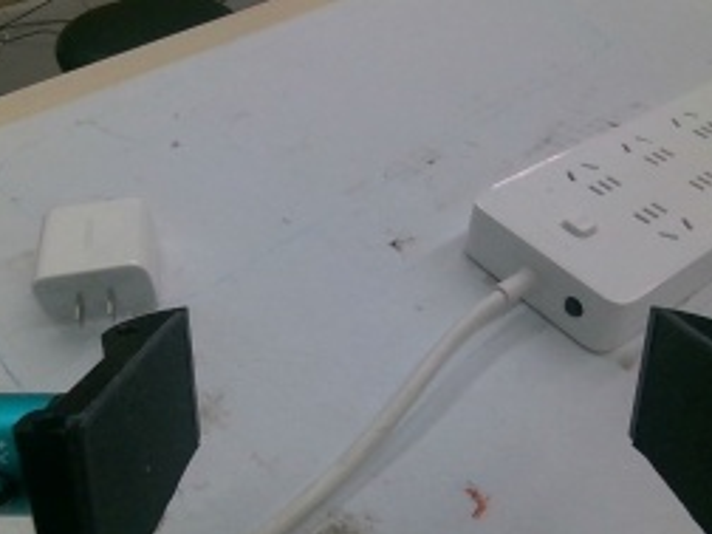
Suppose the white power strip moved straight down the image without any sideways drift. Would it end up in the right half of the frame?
Yes.
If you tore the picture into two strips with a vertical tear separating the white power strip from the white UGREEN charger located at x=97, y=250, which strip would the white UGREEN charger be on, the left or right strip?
Left.
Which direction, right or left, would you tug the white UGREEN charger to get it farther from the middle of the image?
Left.
